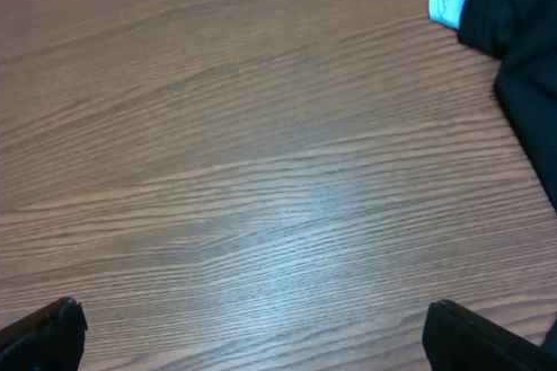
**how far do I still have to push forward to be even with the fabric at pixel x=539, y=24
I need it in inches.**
10.3

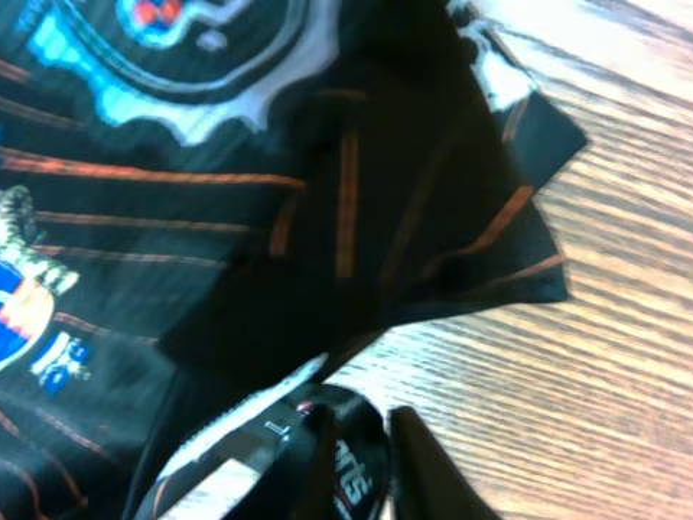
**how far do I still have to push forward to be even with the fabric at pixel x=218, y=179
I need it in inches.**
1.1

